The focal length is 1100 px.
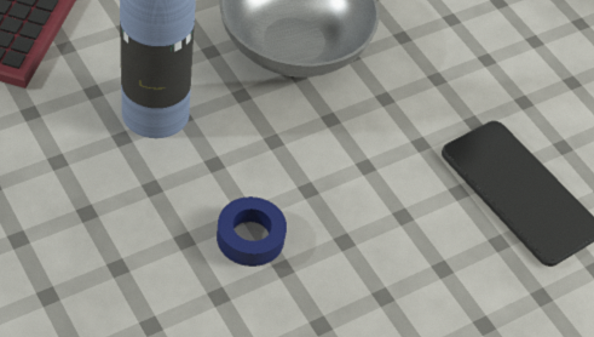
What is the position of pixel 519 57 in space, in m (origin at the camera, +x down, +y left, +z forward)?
(-0.108, -0.217, 1.081)

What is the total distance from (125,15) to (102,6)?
0.20 m

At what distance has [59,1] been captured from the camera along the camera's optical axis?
40.80 inches

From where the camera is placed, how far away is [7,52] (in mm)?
986

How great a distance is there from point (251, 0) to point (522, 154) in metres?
0.30

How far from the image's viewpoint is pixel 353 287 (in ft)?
2.94

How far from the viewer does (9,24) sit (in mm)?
1007

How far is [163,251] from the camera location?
2.938 feet

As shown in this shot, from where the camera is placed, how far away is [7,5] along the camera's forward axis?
1022 mm

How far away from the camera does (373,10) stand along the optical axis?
40.80 inches

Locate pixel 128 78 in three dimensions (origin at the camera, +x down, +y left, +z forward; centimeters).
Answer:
(-7.5, 14.0, 91.9)

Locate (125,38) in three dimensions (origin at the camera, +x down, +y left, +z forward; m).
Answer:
(-0.104, 0.138, 0.887)

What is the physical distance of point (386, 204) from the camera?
95.2cm

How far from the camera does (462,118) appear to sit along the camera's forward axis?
102.3 cm
